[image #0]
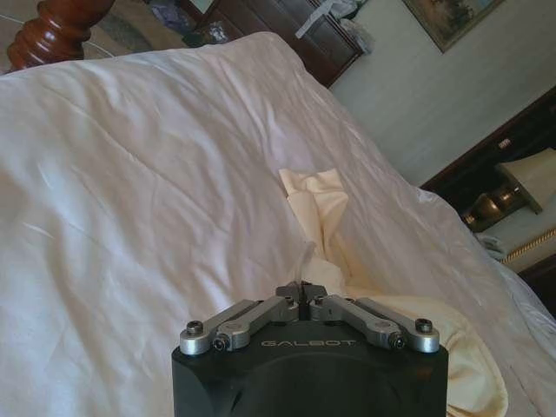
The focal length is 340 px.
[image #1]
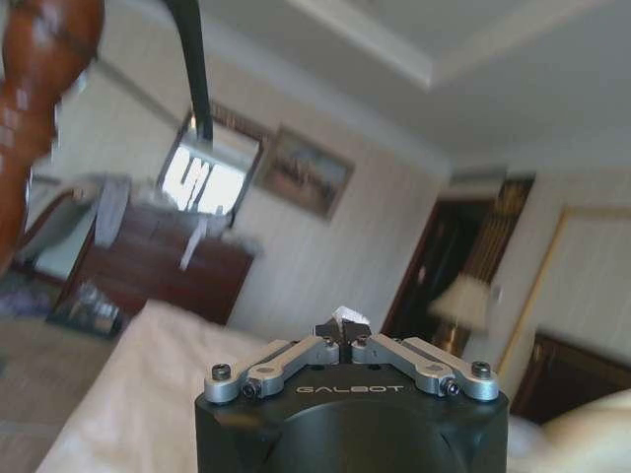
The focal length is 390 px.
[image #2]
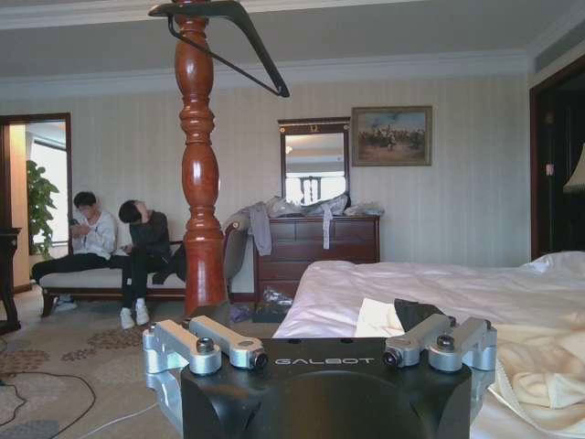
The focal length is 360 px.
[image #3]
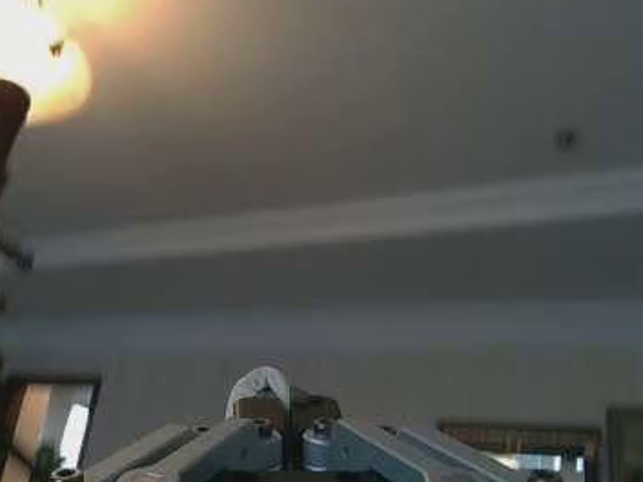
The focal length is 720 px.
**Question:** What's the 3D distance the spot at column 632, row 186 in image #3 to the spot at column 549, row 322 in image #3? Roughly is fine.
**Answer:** 113 centimetres

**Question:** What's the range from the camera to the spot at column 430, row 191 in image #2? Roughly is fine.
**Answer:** 368 centimetres

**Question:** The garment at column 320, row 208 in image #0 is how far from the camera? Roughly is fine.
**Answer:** 52 centimetres

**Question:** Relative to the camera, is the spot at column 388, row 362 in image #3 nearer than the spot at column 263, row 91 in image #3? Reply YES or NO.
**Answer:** NO

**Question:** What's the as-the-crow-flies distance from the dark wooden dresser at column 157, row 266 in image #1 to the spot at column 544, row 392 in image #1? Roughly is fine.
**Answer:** 263 centimetres

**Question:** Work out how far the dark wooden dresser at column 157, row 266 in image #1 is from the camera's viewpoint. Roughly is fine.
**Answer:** 286 centimetres

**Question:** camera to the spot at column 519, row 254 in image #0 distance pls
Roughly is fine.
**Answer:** 227 centimetres

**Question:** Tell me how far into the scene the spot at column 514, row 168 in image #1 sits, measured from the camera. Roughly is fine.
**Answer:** 316 centimetres

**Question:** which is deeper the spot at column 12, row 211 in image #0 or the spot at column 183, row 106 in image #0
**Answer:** the spot at column 183, row 106 in image #0

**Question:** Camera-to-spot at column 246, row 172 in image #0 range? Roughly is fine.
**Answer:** 46 centimetres

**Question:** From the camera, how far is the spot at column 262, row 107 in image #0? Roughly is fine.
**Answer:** 68 centimetres

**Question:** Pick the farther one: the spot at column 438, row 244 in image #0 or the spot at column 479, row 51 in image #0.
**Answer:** the spot at column 479, row 51 in image #0

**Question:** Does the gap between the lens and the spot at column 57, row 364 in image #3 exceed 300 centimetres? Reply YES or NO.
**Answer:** YES

